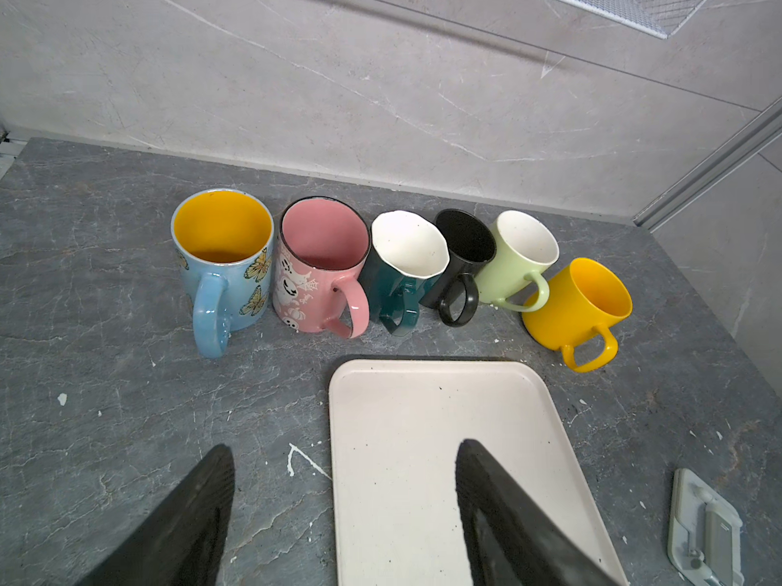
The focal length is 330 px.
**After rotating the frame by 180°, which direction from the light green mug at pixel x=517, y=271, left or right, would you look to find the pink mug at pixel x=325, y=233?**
right

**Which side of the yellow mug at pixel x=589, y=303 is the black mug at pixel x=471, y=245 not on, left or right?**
right

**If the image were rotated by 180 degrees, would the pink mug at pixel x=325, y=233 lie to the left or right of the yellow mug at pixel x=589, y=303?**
right

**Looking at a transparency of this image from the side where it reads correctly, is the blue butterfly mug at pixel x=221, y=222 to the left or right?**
left

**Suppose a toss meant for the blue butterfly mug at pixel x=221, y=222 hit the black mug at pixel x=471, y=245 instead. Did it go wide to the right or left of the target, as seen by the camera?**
right

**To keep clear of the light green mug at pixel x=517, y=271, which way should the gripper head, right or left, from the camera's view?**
left

